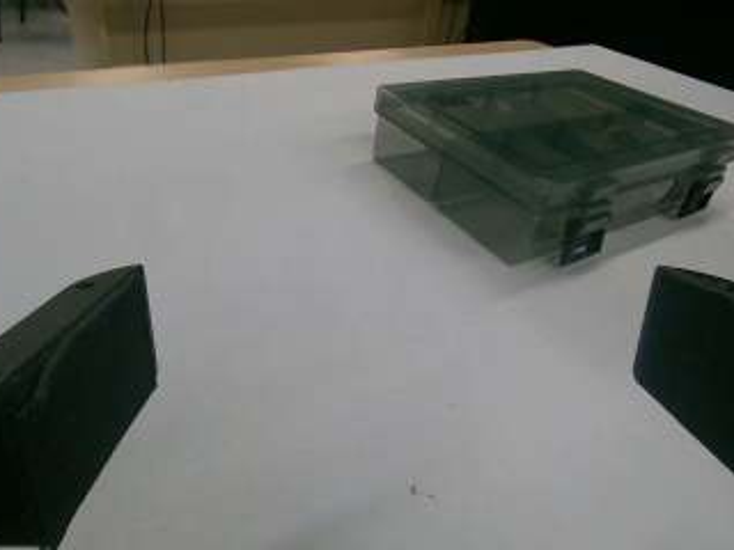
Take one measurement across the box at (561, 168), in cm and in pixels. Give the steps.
Real size ≈ 20.2 cm
Opposite edges: (386, 168), (725, 168)
Apparent size = 725 - 386 = 339 px
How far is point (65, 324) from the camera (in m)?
0.07
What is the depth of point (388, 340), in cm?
19.8
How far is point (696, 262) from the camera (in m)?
0.27
